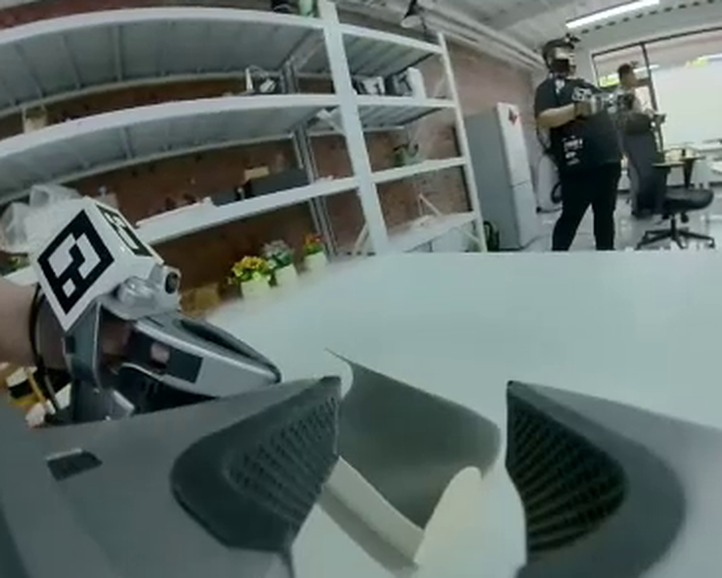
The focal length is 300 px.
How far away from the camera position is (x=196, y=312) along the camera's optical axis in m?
1.260

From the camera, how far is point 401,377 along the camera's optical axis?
31.4 centimetres

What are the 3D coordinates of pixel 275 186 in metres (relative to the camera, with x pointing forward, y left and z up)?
(1.249, 0.384, 0.433)

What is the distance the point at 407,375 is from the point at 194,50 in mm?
1812

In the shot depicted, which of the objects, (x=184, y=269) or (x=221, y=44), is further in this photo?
(x=184, y=269)

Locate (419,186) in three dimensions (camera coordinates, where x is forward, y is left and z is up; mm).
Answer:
(2633, -529, 960)

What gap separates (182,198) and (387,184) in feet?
5.303

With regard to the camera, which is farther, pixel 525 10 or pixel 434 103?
pixel 525 10

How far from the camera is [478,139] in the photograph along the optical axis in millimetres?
2611

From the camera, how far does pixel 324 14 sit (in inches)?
46.58

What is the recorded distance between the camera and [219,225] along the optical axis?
1.731 m

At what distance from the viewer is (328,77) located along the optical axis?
192.6cm

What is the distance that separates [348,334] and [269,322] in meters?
0.219

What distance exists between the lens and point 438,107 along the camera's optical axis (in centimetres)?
178.8

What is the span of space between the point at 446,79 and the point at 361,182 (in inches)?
48.89

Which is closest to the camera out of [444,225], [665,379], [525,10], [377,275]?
[665,379]

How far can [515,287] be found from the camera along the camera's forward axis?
414 millimetres

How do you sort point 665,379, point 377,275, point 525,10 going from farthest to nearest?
point 525,10, point 377,275, point 665,379

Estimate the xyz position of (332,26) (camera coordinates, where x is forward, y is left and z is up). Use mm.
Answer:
(1224, 215, 1355)

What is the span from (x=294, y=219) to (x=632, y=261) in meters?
1.913

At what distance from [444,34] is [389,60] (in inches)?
62.13

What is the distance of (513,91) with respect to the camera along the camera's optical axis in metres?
3.686

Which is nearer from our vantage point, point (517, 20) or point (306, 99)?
point (306, 99)
